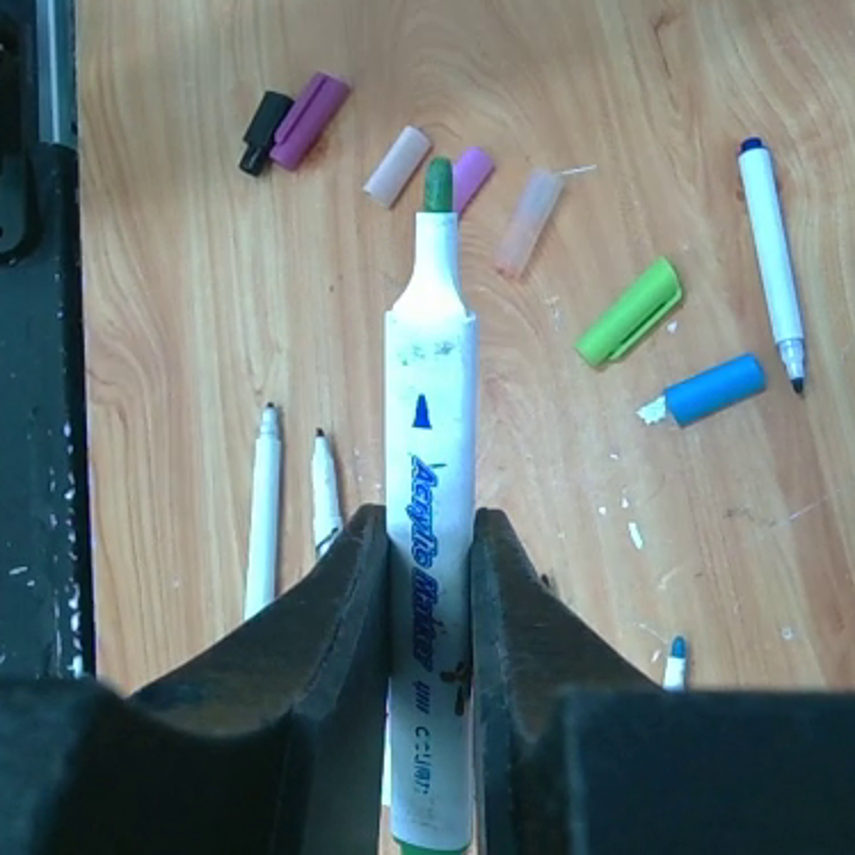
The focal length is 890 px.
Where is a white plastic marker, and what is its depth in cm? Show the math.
Position in the image: (426, 328)
Edges: (387, 515), (472, 515)
Apparent span = 472 - 387 = 85 px
Real span ≈ 1.2 cm
Distance from the camera = focal length × real span / apparent span = 890 × 1.2 / 85 = 12.6 cm
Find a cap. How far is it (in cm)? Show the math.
Position in the image: (654, 293)
Edges: (587, 361), (676, 272)
Apparent span = √((676 - 587)² + (361 - 272)²) = 126 px
Real span ≈ 4.1 cm
Distance from the camera = focal length × real span / apparent span = 890 × 4.1 / 126 = 29.0 cm
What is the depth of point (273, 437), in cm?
33.0
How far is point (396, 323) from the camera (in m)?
0.12
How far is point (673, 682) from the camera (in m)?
0.27
